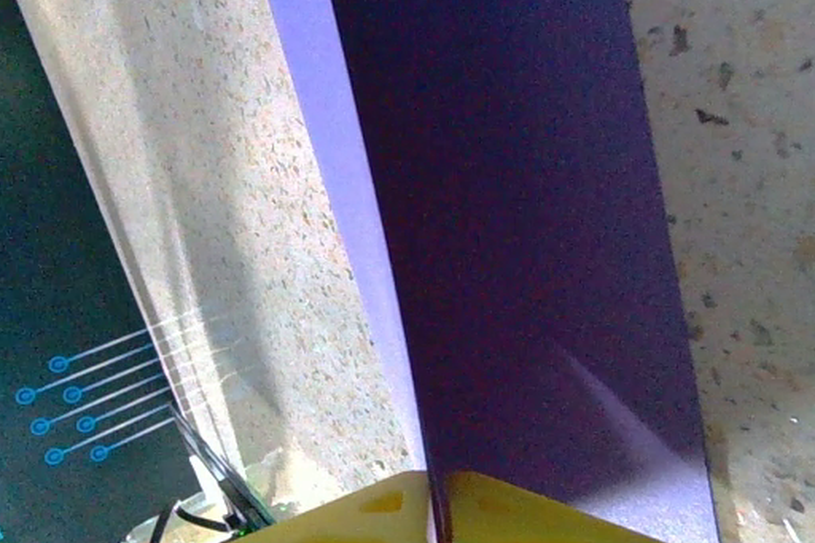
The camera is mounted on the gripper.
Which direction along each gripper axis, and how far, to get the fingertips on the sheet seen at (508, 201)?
Right by 11 mm, up by 39 mm, forward by 24 mm.
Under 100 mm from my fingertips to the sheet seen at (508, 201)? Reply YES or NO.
YES.
